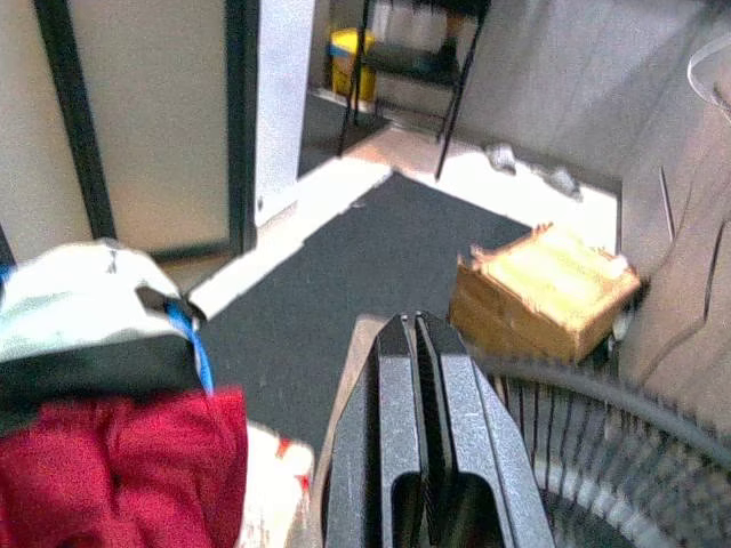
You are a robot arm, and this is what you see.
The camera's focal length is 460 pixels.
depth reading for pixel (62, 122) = 847 millimeters
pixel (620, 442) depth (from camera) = 266 millimeters
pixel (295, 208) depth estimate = 1430 millimeters
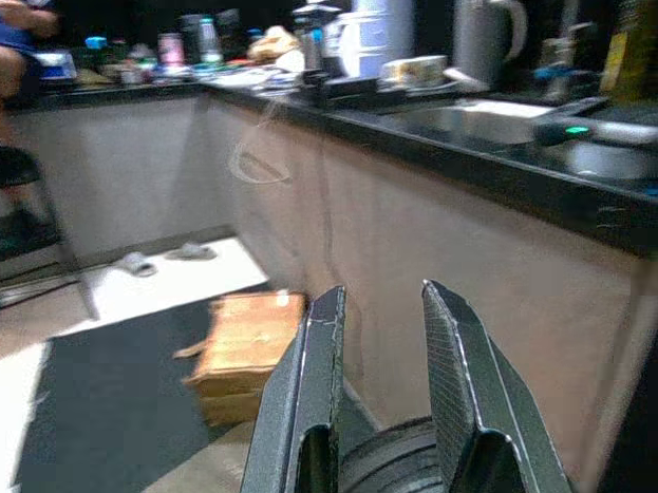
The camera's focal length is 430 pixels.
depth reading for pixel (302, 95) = 1024 millimeters
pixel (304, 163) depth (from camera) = 1122 millimeters
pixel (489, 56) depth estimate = 969 millimeters
